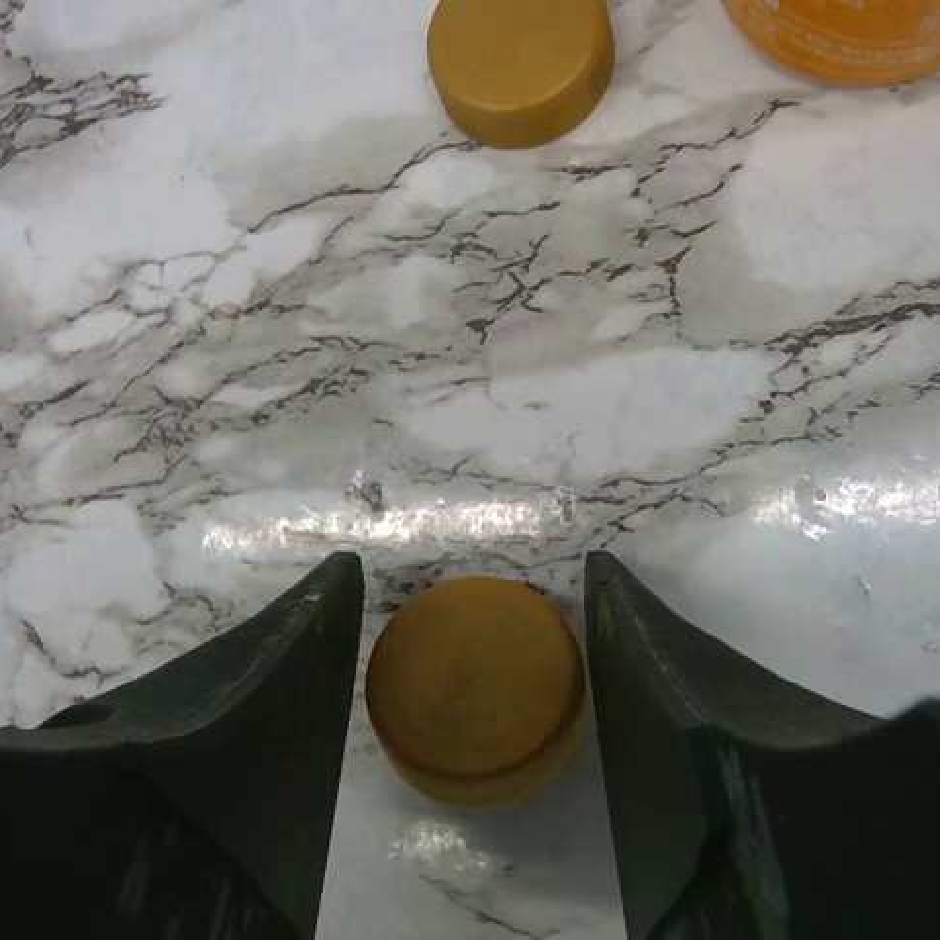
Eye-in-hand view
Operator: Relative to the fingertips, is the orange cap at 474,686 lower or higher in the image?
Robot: The orange cap at 474,686 is lower in the image.
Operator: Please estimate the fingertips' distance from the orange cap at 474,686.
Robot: I estimate 0.9 in.
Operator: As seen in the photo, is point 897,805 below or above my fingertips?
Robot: In the photo, point 897,805 is below the fingertips.
